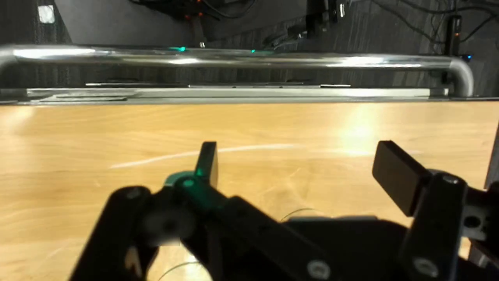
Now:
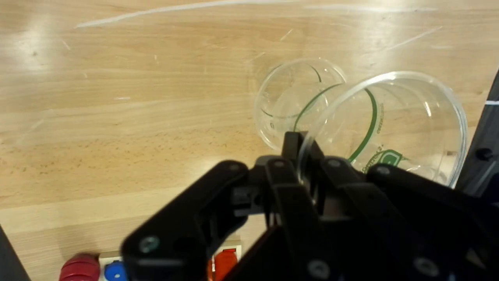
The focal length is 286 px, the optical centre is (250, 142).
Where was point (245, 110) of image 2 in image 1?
hidden
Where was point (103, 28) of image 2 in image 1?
[134, 168]
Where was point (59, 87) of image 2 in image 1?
[83, 218]
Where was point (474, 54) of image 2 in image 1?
hidden
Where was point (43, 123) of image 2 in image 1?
[61, 251]
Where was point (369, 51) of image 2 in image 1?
[367, 185]
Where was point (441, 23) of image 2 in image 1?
[427, 162]
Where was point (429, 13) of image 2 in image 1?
[416, 154]
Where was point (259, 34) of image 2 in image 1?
[271, 172]
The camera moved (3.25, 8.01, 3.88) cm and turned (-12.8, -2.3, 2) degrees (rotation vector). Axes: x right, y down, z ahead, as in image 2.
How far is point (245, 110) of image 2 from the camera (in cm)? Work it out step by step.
Same point in image 1: hidden, so can't triangulate
Estimated depth: about 37.3 cm
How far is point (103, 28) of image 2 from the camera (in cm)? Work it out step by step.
Same point in image 1: (134, 168)
Lens distortion: small
With the camera's turn undone = (134, 168) rotated by (12.8, 2.3, -2) degrees = (147, 108)
Disparity in y = 108 - 28 = 80 px
Pixels from centre = 108 - 142 = -34 px
Depth = (focal length * move down - pixels from centre * move ahead) / disparity = (286 * 8.01 - (-34) * 3.88) / 80 = (2290.86 - (-131.92)) / 80 = 2422.78 / 80 = 30.3 cm
